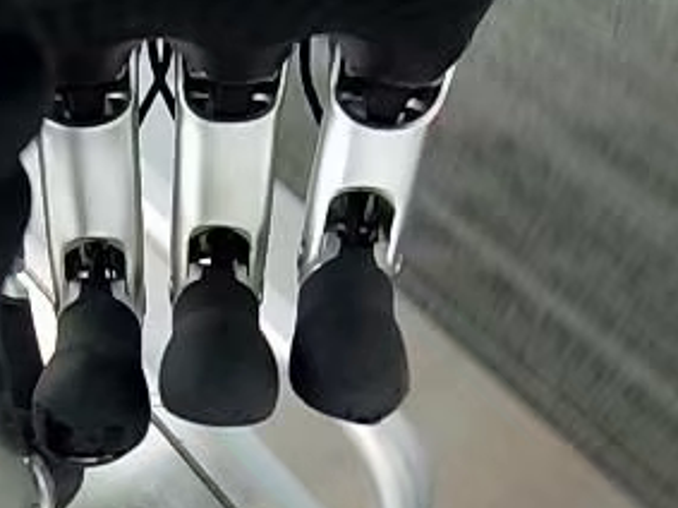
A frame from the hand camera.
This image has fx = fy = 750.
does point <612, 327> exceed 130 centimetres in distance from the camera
no
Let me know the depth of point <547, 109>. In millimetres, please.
approximately 701 millimetres
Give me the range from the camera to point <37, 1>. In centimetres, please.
approximately 5.6 centimetres
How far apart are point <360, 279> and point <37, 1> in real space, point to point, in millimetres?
approximately 91 millimetres
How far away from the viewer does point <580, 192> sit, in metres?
approximately 0.687 metres
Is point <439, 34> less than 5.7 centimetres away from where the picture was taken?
no
